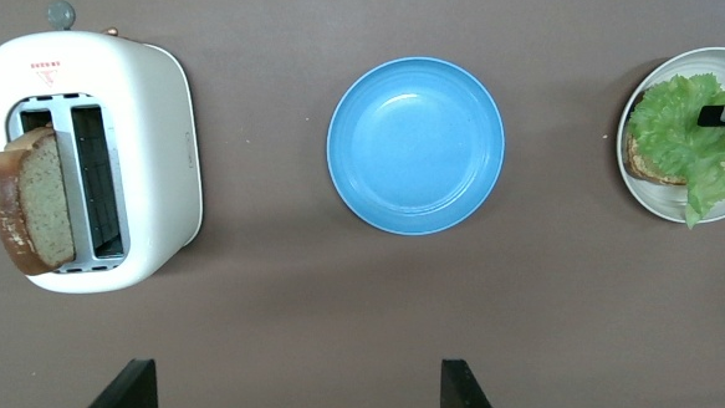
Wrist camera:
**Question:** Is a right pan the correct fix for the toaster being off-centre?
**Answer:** no

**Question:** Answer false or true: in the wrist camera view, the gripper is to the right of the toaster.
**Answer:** true

